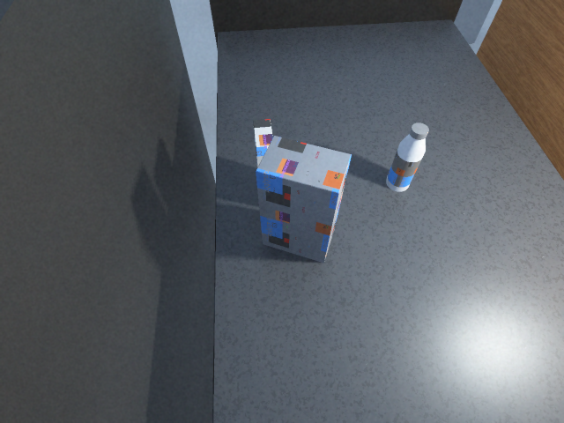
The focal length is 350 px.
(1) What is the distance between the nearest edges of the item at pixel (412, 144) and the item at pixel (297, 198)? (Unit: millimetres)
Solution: approximately 162 mm
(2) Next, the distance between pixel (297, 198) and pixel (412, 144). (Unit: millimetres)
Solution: approximately 269 mm
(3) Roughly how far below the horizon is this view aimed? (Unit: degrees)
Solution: approximately 56 deg
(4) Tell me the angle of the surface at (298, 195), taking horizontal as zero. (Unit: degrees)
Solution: approximately 90 deg
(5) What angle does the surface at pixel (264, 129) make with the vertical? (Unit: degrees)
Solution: approximately 90 deg
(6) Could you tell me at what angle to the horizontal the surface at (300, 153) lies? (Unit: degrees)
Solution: approximately 0 deg
